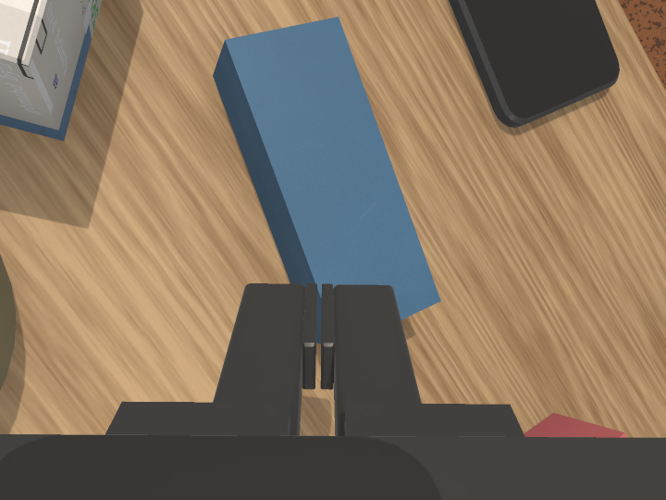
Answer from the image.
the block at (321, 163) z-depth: 16 cm
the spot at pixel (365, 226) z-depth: 17 cm
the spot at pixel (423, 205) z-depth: 21 cm
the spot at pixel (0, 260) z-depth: 15 cm
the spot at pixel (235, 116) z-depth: 17 cm
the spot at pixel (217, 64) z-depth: 17 cm
